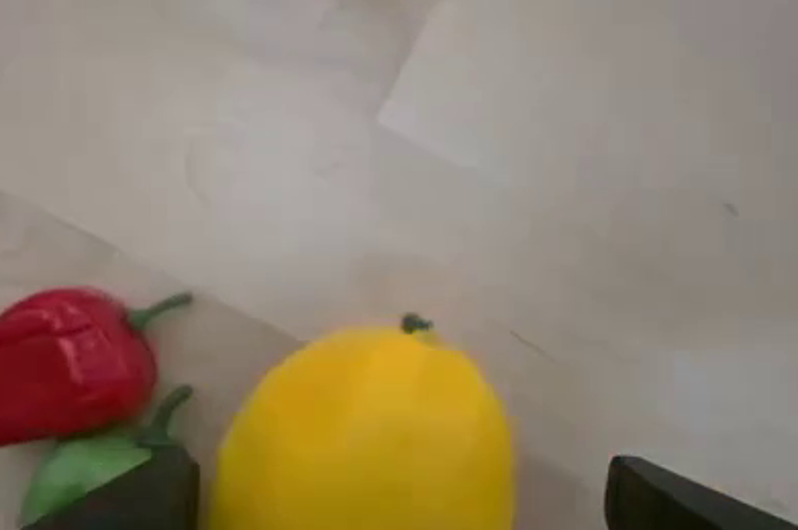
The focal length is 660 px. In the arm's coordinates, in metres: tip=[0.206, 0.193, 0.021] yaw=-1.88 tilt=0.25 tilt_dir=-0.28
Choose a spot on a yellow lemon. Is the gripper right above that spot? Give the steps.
Yellow lemon: pixel (358, 510)
Where the gripper would land: (415, 475)
Error right in the picture ≈ -0.009 m
Error up in the picture ≈ -0.004 m
Picture right, in the arm's axes = (cos(yaw), sin(yaw)) = (cos(-1.88), sin(-1.88)) = (-0.304, -0.953)
Picture up, in the arm's axes = (-sin(yaw), cos(yaw)) = (0.953, -0.304)
Move = error right × picture right + error up × picture up = -0.009 × (-0.304, -0.953) + (-0.004) × (0.953, -0.304) = (-0.001, 0.010) m
Target = tip + move = (0.206, 0.193) + (-0.001, 0.010) = (0.205, 0.203) m
Distance to move = √((-0.001)² + 0.010²) = 0.010 m
Lined up (within 0.02 m)? 0.010 < 0.02, so yes
